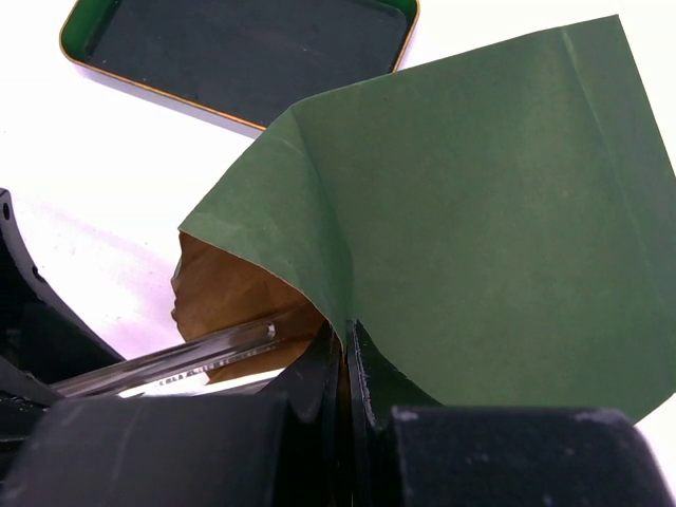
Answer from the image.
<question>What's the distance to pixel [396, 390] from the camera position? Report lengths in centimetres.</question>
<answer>approximately 8.4 centimetres</answer>
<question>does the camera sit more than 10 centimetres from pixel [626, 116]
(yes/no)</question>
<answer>yes</answer>
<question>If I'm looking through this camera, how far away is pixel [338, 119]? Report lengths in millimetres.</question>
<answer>approximately 144 millimetres</answer>
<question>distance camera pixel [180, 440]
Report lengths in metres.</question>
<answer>approximately 0.032 metres</answer>
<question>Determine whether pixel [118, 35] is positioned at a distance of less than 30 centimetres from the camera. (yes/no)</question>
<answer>no</answer>
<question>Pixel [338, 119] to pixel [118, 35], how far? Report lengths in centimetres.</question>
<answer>approximately 38.7 centimetres</answer>
